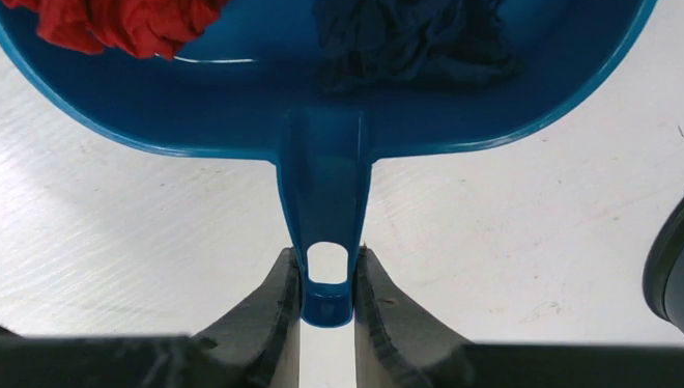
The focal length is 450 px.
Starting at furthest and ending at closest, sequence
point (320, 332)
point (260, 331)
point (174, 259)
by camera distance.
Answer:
1. point (320, 332)
2. point (174, 259)
3. point (260, 331)

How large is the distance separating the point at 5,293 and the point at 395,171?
19.3 cm

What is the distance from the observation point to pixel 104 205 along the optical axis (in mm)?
190

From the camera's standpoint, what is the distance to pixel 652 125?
0.227 meters

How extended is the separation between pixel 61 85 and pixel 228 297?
0.170 m

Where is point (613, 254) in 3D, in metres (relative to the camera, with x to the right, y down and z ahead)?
(0.171, 0.038, 0.285)

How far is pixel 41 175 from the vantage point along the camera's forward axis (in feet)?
0.577

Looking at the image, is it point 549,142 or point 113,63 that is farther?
point 549,142

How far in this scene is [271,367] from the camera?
0.082 meters

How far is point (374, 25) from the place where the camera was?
90 mm

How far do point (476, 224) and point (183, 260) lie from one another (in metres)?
0.153

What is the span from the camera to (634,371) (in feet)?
0.108

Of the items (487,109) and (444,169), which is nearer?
(487,109)

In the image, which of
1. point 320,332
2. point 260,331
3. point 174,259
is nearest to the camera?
point 260,331

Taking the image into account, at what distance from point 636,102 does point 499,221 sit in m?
0.086

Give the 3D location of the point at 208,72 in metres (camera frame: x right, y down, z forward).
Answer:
(-0.031, -0.028, 0.102)

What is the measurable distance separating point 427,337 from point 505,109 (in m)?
0.050

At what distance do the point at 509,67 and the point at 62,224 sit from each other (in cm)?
18.8

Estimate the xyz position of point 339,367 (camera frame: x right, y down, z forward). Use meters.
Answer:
(-0.002, 0.116, 0.298)

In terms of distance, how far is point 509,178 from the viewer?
0.750 feet

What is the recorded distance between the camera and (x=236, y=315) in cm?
9.0

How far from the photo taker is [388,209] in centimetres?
22.4
